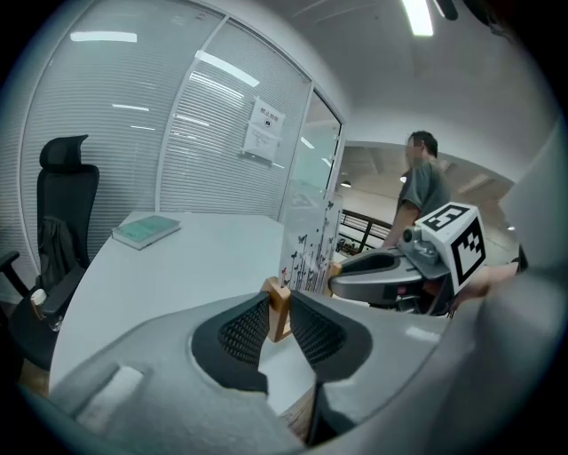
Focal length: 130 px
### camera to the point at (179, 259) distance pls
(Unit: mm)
357 mm.

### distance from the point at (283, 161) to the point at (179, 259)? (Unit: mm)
1210 mm.

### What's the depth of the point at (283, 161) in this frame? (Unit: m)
1.250 m.

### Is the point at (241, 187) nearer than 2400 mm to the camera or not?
Yes.

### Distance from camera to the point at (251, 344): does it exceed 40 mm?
Yes.

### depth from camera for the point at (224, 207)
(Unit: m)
0.995 m.

